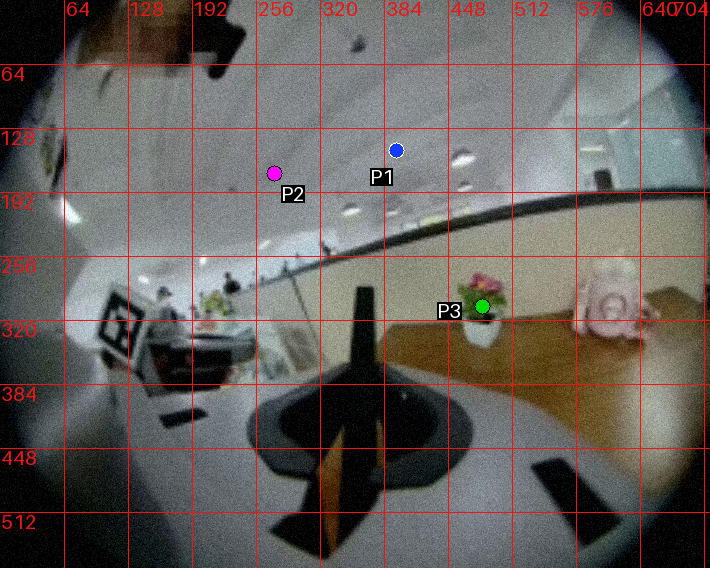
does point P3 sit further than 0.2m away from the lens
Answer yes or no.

yes

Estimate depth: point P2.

3.42m

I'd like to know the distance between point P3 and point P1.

4.83m

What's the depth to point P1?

3.62m

